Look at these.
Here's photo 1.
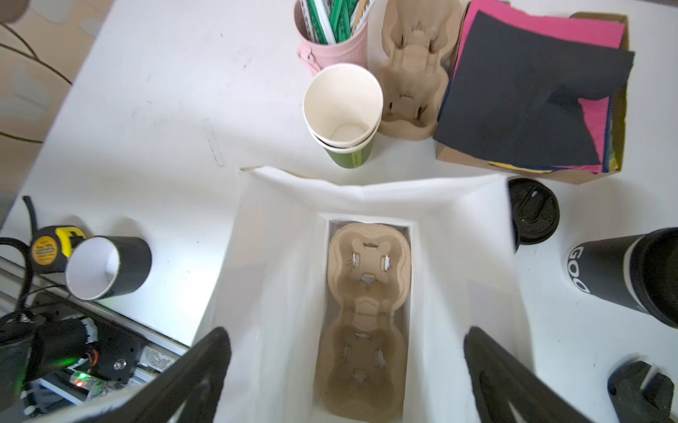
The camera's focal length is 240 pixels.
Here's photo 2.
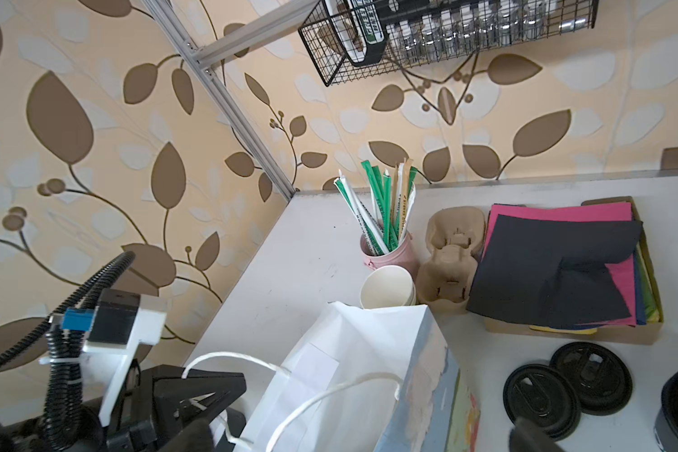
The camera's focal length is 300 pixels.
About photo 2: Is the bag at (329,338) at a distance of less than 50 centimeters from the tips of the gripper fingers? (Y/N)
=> Y.
